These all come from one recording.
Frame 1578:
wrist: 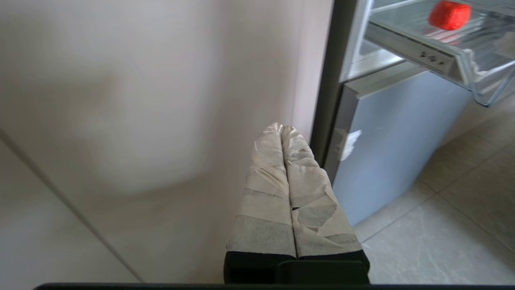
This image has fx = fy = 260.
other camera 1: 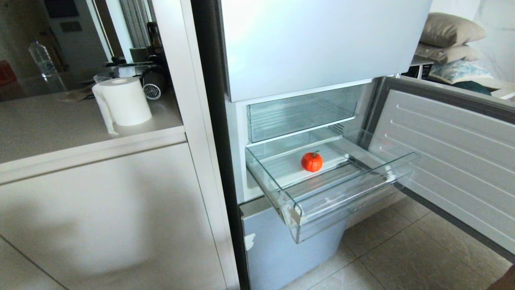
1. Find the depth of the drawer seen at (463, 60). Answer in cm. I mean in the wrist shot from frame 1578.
Looks like 43.5 cm.
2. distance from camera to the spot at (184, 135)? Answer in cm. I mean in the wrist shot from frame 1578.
Its depth is about 49.2 cm.
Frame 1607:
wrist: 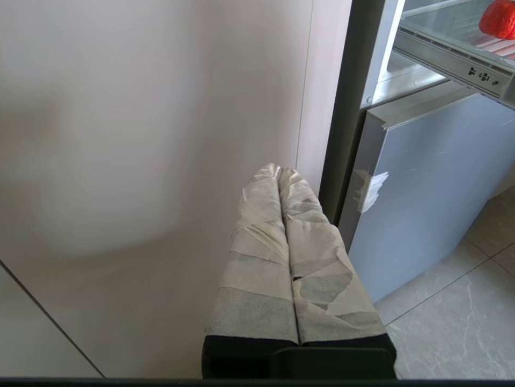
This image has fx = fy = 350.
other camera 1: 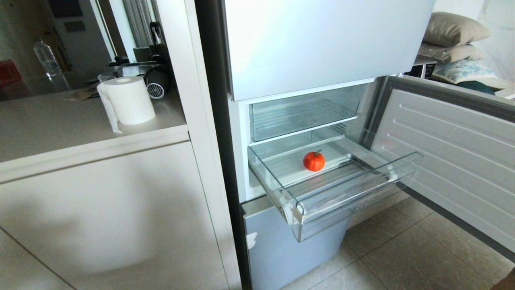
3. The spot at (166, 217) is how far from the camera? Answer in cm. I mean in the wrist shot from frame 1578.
Depth: 61.7 cm.
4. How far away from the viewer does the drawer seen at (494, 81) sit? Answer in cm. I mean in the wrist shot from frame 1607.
About 47.2 cm from the camera.
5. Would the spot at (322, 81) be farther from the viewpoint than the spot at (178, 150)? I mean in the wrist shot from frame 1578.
Yes
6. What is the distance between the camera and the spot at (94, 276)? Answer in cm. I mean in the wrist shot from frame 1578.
Approximately 62.1 cm.
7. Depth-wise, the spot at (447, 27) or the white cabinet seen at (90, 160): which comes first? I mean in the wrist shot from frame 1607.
The white cabinet seen at (90, 160).
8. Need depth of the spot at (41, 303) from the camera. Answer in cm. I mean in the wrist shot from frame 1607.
50.8 cm from the camera.
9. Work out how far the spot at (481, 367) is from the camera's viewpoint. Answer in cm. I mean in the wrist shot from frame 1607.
It's roughly 104.8 cm from the lens.
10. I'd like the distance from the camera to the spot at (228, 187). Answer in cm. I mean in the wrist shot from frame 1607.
56.5 cm from the camera.
